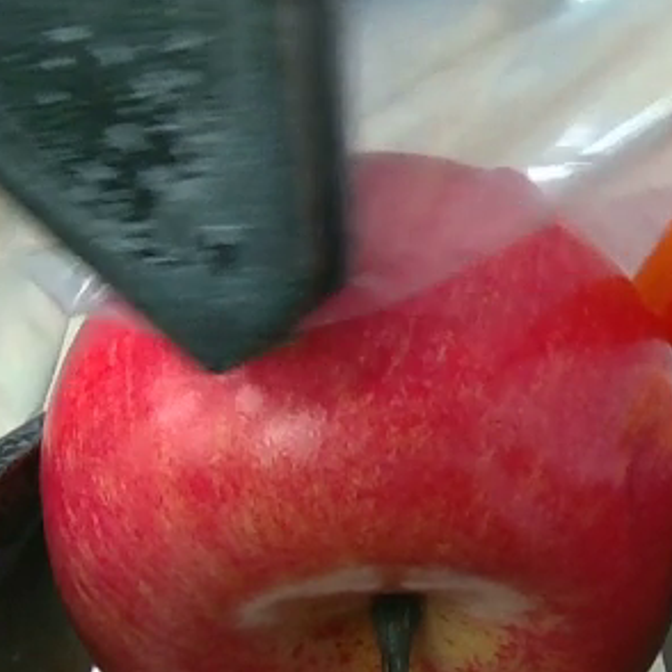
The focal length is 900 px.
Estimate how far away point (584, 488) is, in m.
0.085
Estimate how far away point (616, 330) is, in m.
0.093
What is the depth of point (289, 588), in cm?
8.3
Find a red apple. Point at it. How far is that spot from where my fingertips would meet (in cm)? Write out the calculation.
Where the fingertips would meet: pixel (386, 403), depth ~ 14.9 cm
Red apple: pixel (467, 440), depth ~ 8.2 cm
Ahead = object depth - fingertip depth = 8.2 - 14.9 = -6.7 cm
Right of the fingertips ~ 0.9 cm
Down from the fingertips ~ -0.6 cm
Total distance = sqrt(ahead**2 + right**2 + down**2) = sqrt((-6.7)**2 + 0.9**2 + (-0.6)**2) = 6.8 cm
